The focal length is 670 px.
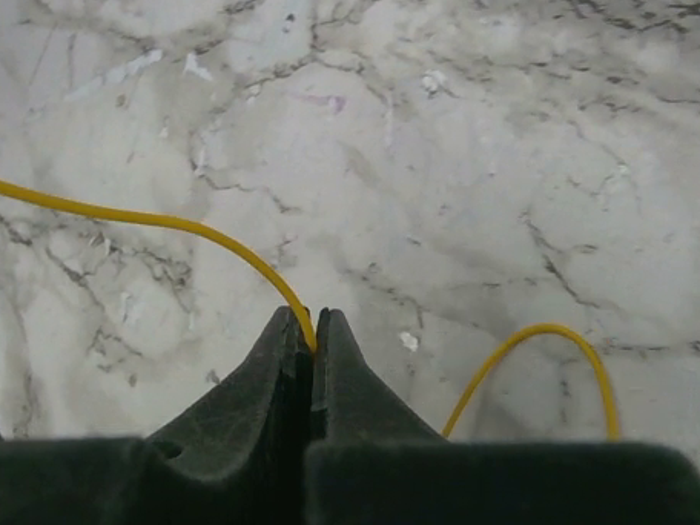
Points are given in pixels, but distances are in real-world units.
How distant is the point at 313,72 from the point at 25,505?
7.73 inches

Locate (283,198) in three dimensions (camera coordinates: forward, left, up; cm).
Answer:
(21.5, 2.2, 2.1)

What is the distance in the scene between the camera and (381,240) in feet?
0.64

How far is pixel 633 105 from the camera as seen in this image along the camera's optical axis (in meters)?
0.16

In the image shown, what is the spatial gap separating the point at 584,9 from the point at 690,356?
9.0 centimetres

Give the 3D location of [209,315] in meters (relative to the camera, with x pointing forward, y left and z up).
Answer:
(0.227, 0.048, -0.018)

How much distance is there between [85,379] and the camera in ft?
0.84

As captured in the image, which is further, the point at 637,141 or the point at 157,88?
the point at 157,88

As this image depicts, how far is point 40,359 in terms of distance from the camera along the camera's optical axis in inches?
10.71

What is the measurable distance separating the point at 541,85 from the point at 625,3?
2.8cm

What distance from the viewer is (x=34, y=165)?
0.29 m

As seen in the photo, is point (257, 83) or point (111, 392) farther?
point (111, 392)

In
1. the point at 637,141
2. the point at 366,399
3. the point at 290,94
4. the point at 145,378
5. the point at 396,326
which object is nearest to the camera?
the point at 366,399

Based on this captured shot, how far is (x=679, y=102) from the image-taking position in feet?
0.51

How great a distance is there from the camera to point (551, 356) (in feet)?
0.55

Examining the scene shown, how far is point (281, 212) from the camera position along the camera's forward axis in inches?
8.46

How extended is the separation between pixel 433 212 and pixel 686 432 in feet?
0.27

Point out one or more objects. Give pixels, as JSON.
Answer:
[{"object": "thin yellow cable", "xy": [71, 211]}]
